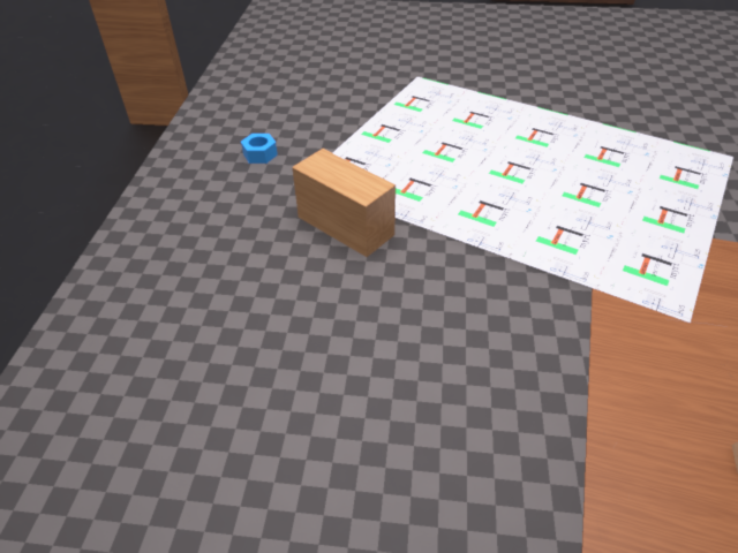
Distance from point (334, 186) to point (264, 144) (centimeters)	14.0
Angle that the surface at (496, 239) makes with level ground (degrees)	0
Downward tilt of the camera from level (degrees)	45
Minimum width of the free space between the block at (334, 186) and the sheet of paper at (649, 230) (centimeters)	0.5
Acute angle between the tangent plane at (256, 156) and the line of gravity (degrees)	2
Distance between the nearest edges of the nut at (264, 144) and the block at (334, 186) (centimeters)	7.2
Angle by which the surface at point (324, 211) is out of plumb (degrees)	0
